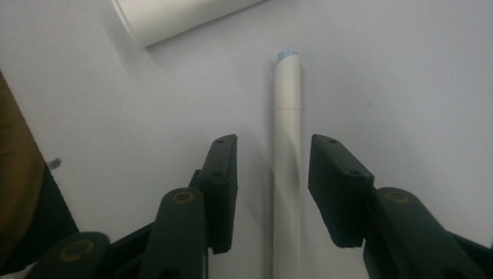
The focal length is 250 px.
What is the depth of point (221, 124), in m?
0.127
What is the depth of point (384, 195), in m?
0.068
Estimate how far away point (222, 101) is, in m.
0.127
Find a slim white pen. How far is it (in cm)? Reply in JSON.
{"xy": [287, 151], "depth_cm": 12.2}
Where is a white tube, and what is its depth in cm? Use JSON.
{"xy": [174, 14], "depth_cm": 10.6}
